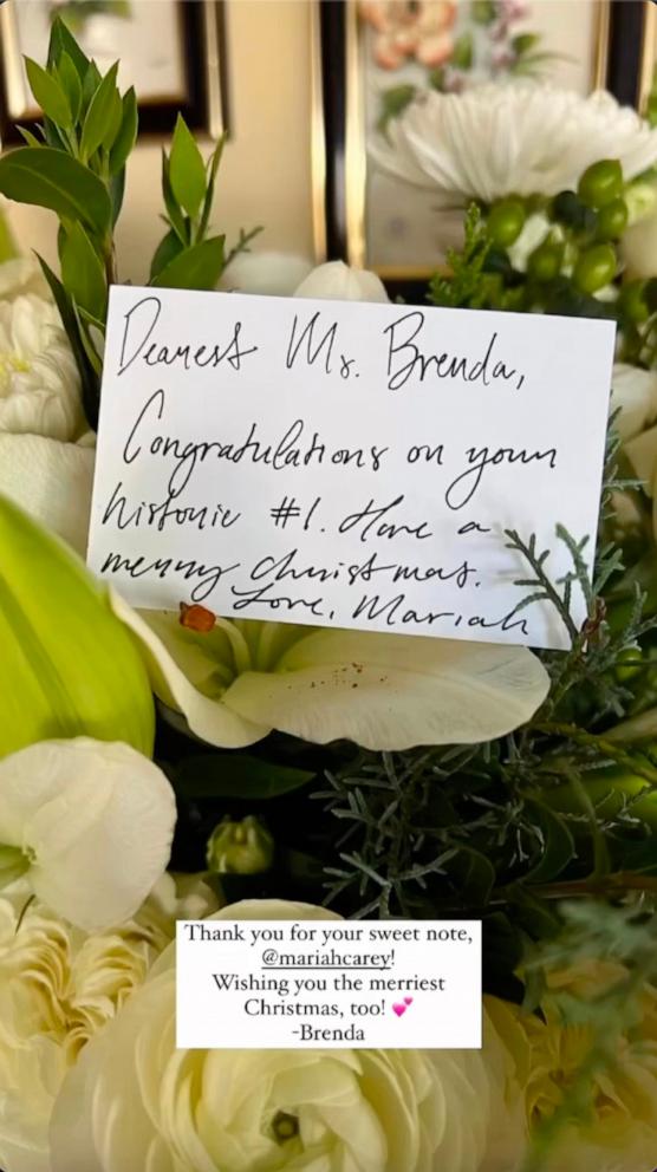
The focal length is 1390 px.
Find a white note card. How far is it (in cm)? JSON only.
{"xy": [347, 460], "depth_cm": 25.4}
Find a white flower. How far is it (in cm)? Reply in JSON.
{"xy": [333, 683], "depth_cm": 24.6}
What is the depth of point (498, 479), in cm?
25.2
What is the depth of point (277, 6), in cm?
32.8
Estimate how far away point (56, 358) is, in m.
0.262
